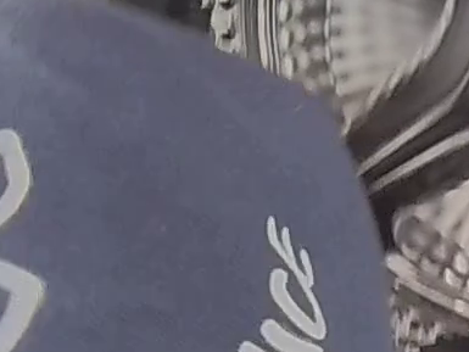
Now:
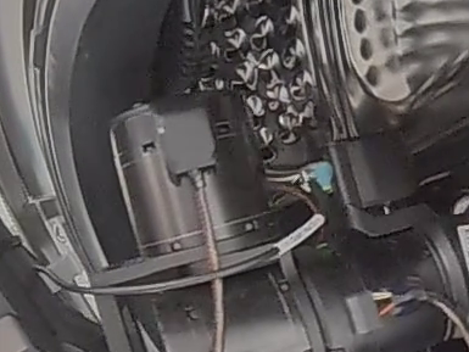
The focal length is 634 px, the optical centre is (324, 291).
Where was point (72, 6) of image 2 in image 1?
out of view
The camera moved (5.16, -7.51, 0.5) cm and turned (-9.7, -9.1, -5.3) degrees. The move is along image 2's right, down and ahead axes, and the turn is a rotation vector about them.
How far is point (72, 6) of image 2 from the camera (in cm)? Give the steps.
In image 1: out of view, so can't triangulate
Estimated depth ≈ 18.1 cm
